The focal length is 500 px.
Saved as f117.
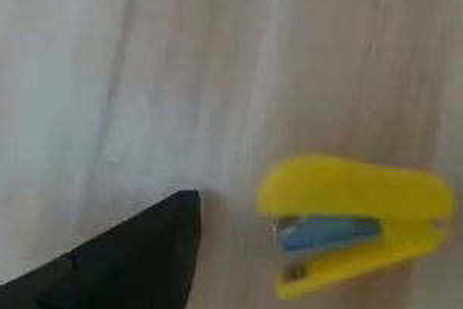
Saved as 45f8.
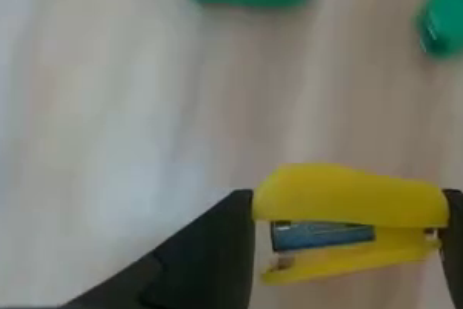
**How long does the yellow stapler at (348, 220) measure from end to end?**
36mm

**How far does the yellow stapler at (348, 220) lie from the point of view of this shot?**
99mm

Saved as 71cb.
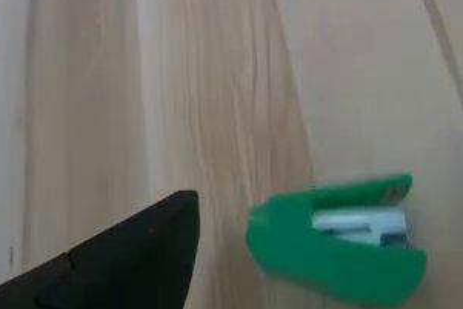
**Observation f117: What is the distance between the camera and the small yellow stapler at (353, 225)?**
99mm

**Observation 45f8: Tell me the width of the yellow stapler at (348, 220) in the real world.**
22mm

